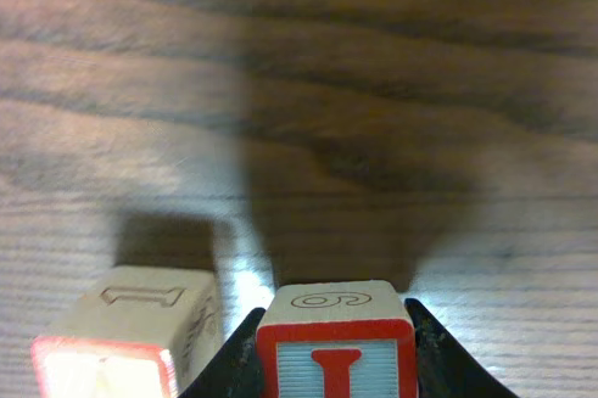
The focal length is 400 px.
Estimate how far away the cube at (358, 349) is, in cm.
7.7
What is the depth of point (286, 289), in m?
0.100
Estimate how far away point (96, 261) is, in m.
0.107
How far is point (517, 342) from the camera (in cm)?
10.7
